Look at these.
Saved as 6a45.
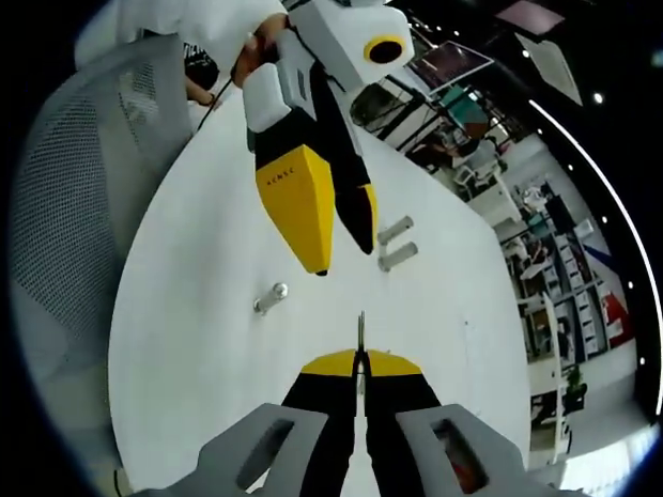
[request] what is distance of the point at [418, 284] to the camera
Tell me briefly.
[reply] Approximately 37.5 cm.
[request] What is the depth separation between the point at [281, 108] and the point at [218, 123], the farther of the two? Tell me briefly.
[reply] The point at [218, 123] is 22.7 cm farther back.
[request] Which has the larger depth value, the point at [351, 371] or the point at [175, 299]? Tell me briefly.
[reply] The point at [175, 299].
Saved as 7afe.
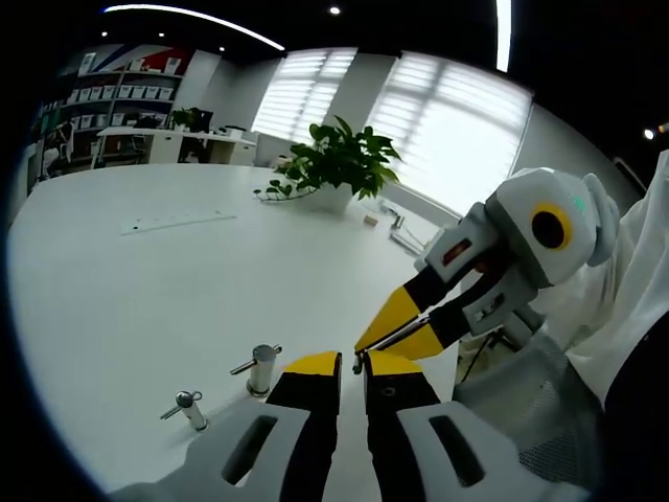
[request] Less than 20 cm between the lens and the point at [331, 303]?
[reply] no
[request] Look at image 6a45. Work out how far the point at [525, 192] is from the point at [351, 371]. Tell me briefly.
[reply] Best guess: 510.6 cm.
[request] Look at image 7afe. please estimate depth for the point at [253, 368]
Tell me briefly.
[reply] It's 15.6 cm away.
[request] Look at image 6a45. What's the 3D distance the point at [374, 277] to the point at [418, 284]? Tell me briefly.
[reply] Close to 10.5 cm.
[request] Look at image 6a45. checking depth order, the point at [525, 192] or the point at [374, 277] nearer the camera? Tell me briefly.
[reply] The point at [374, 277].
